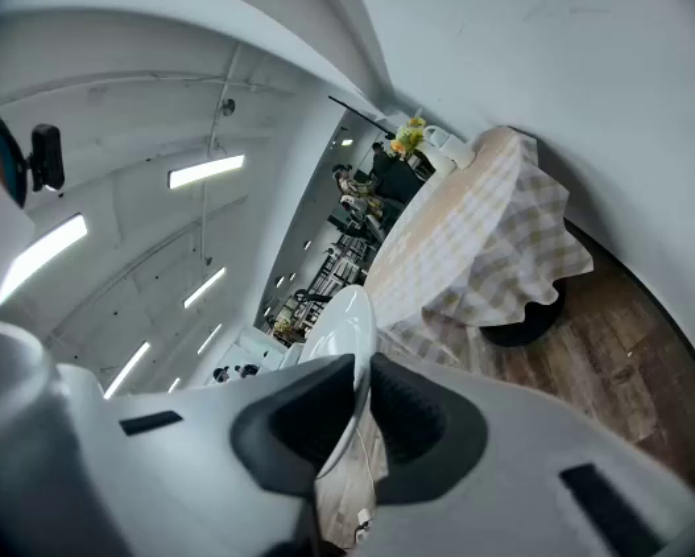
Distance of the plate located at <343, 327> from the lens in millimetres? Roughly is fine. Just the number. 154
